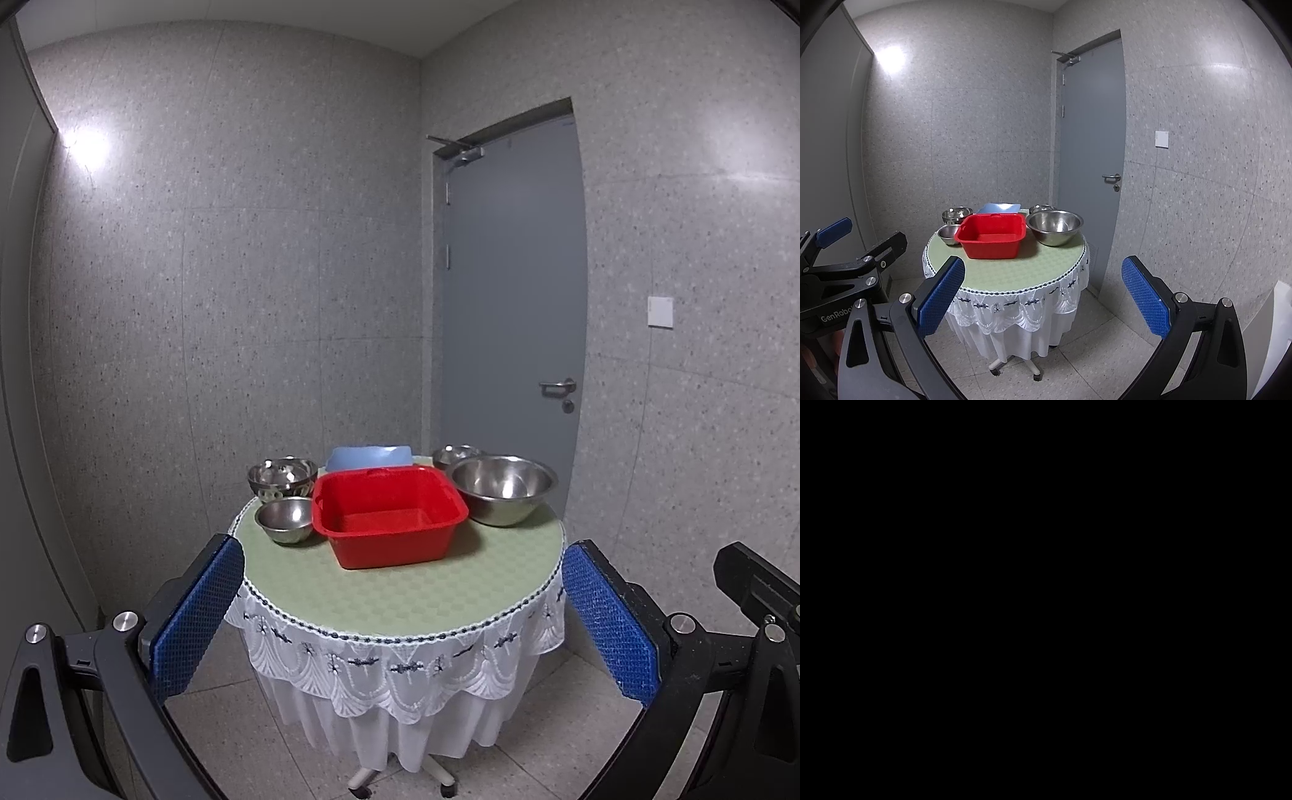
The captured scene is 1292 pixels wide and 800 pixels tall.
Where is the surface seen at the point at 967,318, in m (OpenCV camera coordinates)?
(-0.215, 0.340, 0.439)

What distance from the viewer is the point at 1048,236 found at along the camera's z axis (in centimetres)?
59.5

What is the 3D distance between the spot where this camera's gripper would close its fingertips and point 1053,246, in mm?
515

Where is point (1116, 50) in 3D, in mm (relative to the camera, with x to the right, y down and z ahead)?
(530, -1083, 974)

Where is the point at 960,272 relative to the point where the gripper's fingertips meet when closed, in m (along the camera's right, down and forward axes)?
(-0.052, 0.008, -0.024)

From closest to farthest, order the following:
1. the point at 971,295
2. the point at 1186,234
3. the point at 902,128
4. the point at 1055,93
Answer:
the point at 971,295
the point at 1186,234
the point at 902,128
the point at 1055,93

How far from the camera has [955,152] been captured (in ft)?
4.879

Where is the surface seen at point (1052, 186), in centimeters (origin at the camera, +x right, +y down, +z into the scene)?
(10.3, -15.6, 201.4)

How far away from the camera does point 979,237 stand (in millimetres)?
675

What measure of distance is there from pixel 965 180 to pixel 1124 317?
5.798 feet

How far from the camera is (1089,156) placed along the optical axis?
1.495 metres

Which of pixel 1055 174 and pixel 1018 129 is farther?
pixel 1055 174

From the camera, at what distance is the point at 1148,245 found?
999 millimetres

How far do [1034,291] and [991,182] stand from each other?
1.420 m

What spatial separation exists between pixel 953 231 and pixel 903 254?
137.2 cm

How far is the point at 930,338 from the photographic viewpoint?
36.14 inches

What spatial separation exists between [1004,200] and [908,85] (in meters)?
1.465

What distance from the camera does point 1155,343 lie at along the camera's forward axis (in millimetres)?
879

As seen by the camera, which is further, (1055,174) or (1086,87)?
(1055,174)

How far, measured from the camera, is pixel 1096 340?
1.038 metres

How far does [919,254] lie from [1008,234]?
1.422 metres

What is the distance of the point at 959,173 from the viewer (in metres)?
1.551

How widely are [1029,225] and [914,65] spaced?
1727 mm

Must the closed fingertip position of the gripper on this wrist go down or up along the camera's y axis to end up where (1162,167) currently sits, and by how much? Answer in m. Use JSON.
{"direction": "up", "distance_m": 0.219}

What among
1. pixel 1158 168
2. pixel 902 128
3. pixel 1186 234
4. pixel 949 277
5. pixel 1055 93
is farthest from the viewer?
pixel 1055 93

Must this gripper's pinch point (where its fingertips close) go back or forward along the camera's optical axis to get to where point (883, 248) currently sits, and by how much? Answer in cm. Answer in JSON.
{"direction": "back", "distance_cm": 3.2}

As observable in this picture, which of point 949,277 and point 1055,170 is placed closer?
point 949,277
